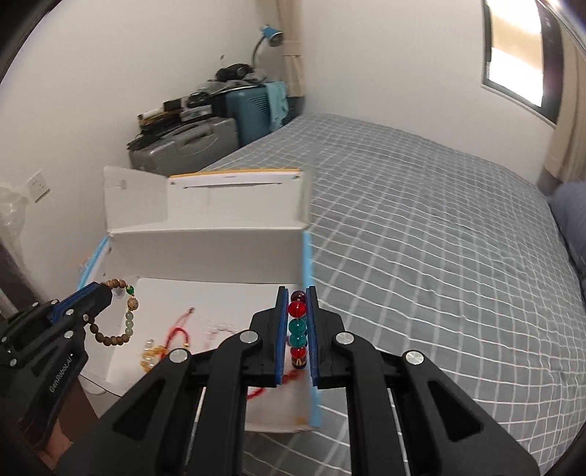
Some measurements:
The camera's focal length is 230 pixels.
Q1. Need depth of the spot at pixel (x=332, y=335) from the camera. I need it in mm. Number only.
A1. 77

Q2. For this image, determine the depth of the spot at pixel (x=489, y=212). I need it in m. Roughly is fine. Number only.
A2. 0.58

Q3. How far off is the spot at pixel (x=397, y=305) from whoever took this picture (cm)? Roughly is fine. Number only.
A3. 34

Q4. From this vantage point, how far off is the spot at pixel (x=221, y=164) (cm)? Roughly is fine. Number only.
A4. 78

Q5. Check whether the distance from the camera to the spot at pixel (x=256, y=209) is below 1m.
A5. Yes.

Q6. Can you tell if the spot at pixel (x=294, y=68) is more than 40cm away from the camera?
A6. Yes.

